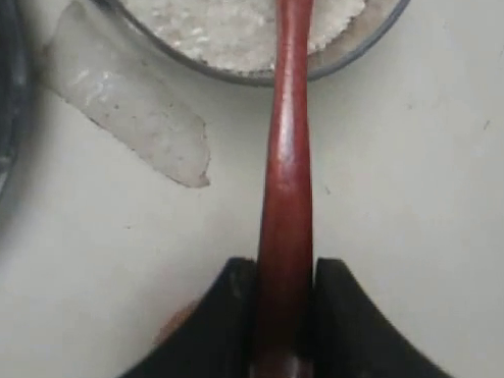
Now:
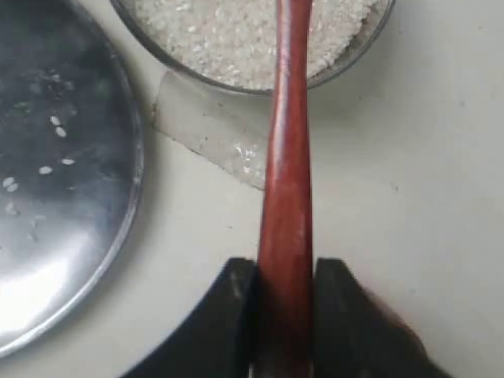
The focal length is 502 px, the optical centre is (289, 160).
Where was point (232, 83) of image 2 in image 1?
[193, 53]
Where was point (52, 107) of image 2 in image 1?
out of view
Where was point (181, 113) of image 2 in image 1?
[85, 66]
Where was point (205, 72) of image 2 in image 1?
[157, 31]
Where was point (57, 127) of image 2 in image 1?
out of view
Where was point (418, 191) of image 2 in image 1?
[348, 198]
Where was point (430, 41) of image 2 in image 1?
[396, 32]
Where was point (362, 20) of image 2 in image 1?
[371, 3]
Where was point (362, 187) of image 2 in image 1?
hidden
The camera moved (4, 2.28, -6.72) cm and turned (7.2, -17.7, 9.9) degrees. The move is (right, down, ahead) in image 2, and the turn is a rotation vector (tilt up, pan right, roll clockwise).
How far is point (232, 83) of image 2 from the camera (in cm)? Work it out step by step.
Match in image 1: (193, 53)
Lens distortion: small
With the camera's turn undone = (193, 53) rotated by (-7.2, 17.7, -9.9) degrees = (338, 123)
Parallax in x = 338 - 232 = 106 px
Pixels from centre = 338 - 289 = 49 px
Depth = (focal length * move right - pixels from centre * move ahead) / parallax = (502 * 4 - 49 * (-6.72)) / 106 = (2008 - (-329.28)) / 106 = 2337.28 / 106 = 22.0 cm
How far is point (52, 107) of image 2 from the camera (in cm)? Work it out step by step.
Match in image 1: out of view, so can't triangulate
Estimated depth: about 24.0 cm
